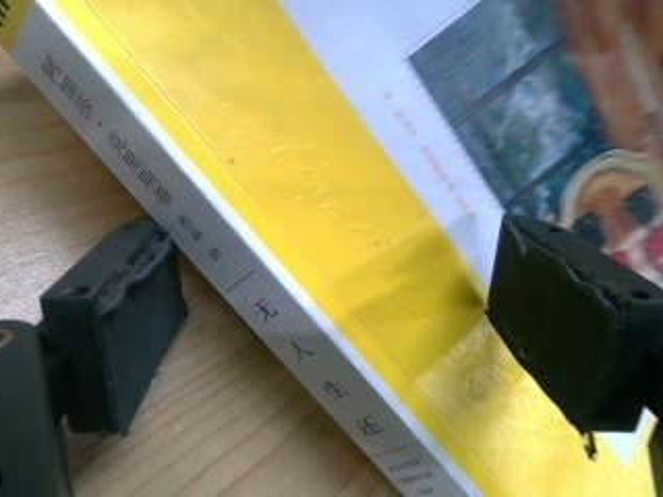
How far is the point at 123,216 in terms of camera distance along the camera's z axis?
105 mm

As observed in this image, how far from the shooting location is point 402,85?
0.326 feet

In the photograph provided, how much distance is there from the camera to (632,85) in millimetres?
115

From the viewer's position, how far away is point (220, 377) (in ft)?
0.328

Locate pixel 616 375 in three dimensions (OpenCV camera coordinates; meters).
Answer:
(0.042, 0.019, 0.068)

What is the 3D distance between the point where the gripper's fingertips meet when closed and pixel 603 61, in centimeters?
7.8

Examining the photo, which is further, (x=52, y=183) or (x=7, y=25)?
(x=52, y=183)

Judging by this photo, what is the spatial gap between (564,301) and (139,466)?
82 millimetres

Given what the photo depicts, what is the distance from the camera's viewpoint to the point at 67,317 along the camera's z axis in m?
0.059

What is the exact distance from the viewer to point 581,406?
72mm

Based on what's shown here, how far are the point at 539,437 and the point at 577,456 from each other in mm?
11

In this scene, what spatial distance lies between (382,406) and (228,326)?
4.4 centimetres

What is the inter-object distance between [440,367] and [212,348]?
0.165 feet

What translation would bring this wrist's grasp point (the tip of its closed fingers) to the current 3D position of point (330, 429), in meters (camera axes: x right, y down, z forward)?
(0.001, 0.048, 0.001)

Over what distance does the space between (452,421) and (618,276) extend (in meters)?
0.041

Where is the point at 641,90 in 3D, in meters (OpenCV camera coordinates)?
(0.077, -0.039, 0.115)

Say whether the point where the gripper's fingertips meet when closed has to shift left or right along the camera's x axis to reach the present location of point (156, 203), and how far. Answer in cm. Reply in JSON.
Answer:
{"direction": "left", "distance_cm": 3.0}

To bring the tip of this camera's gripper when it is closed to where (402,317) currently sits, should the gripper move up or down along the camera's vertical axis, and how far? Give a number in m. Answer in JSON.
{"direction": "down", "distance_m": 0.019}

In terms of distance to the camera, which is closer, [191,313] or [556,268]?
[556,268]

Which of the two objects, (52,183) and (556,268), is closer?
(556,268)

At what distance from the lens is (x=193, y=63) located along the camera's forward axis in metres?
0.080

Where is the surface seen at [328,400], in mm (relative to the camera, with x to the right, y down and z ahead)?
(-1, 29, 85)

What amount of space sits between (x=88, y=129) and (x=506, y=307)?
0.085 metres

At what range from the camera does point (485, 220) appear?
110mm

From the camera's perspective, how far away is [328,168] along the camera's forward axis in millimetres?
91
